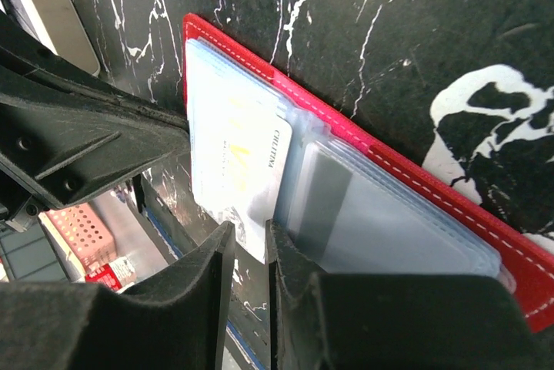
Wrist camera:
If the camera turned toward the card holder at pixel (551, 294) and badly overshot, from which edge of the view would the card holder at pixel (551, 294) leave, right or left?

left

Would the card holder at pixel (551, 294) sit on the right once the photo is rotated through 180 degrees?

no

